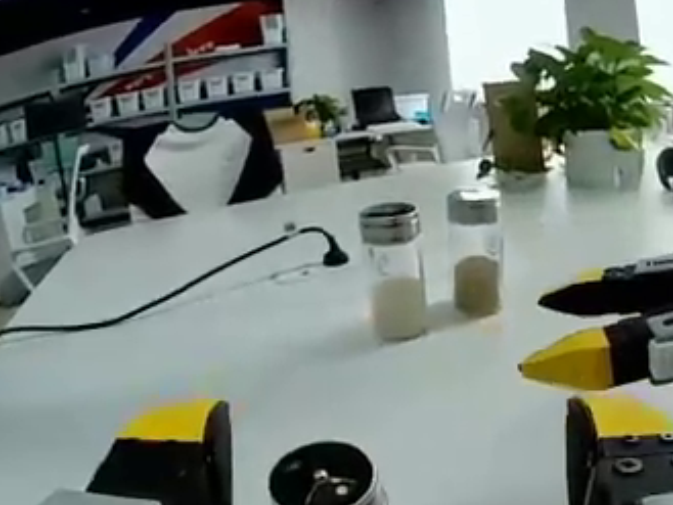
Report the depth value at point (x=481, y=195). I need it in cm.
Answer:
39.2 cm.
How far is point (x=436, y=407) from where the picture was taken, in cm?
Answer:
30.2 cm.
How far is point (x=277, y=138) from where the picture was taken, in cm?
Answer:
299.8 cm.
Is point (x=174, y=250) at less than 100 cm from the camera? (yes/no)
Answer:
Yes.
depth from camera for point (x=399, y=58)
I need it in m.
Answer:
4.915 m.
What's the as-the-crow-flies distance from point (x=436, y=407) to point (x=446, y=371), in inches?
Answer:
1.9 in.
